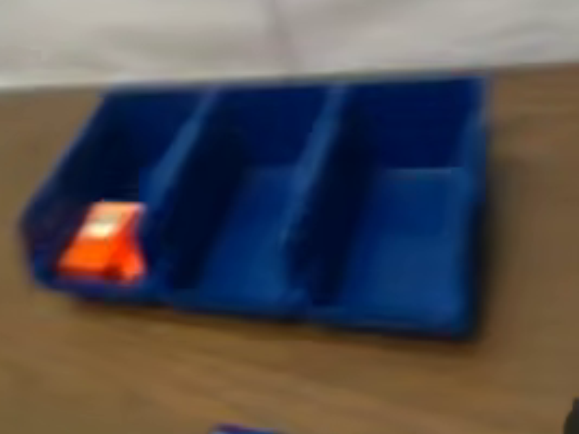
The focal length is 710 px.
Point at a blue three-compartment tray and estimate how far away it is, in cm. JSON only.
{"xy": [309, 183], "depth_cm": 43.2}
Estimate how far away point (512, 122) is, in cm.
53.9
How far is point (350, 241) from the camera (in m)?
0.48
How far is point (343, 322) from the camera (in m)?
0.42
